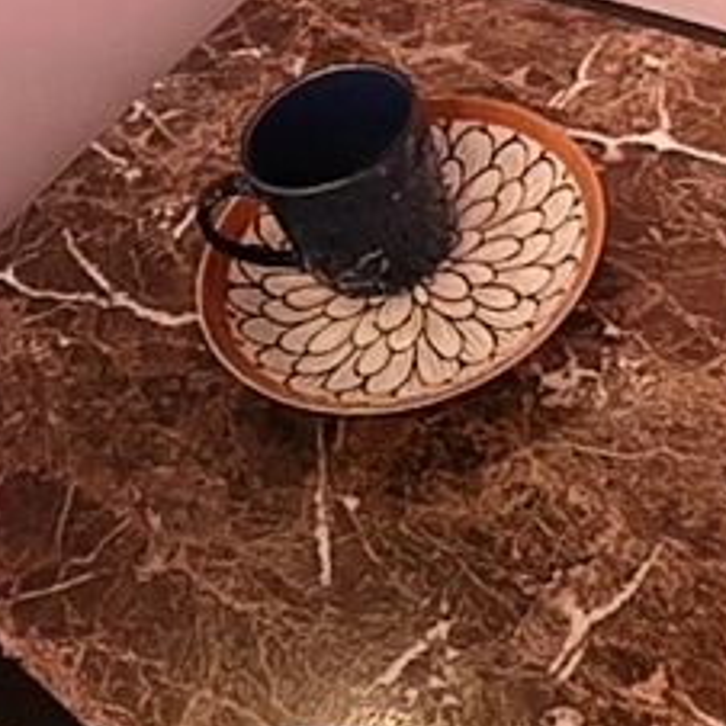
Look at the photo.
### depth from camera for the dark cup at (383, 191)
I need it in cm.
Relative to the camera, the dark cup at (383, 191) sits at a depth of 48.5 cm.

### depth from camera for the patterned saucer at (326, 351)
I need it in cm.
Relative to the camera, the patterned saucer at (326, 351) sits at a depth of 53.6 cm.

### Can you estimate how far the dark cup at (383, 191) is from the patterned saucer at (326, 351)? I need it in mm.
From the patterned saucer at (326, 351) to the dark cup at (383, 191) it is 89 mm.

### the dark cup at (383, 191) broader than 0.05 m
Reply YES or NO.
YES

